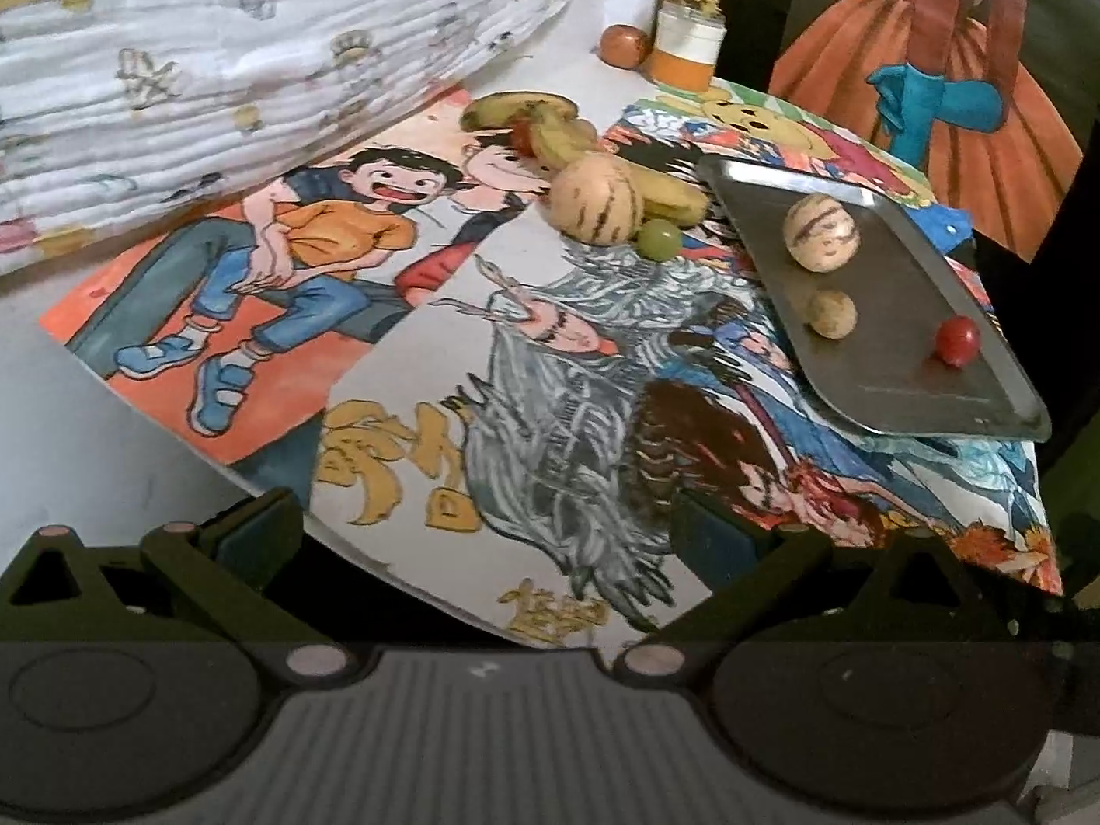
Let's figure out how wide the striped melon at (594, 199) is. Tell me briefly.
The striped melon at (594, 199) is approximately 53 mm in width.
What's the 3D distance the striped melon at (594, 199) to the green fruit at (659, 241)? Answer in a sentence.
The estimated distance from the green fruit at (659, 241) to the striped melon at (594, 199) is 45 mm.
